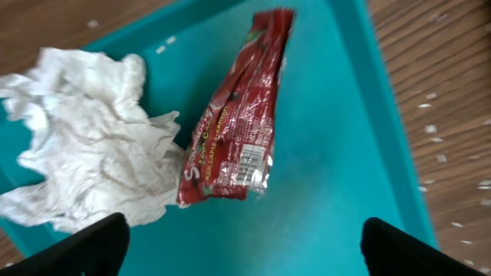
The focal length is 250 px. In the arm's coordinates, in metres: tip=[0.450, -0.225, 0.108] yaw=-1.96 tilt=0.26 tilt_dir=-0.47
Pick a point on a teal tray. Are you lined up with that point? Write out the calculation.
Teal tray: pixel (343, 179)
Going straight down, the gripper lands at: (242, 156)
Error right in the image: about 0.082 m
Error up in the image: about -0.020 m
Image right, in the arm's axes = (cos(yaw), sin(yaw)) = (cos(-1.96), sin(-1.96)) = (-0.379, -0.925)
Image up, in the arm's axes = (-sin(yaw), cos(yaw)) = (0.925, -0.379)
Move = error right * image right + error up * image up = 0.082 * (-0.379, -0.925) + (-0.020) * (0.925, -0.379) = (-0.050, -0.068) m
New position = tip + move = (0.450, -0.225) + (-0.050, -0.068) = (0.400, -0.293) m
Distance to move = sqrt((-0.050)^2 + (-0.068)^2) = 0.084 m
Lined up (within 0.02 m)? 0.084 >= 0.02, so no
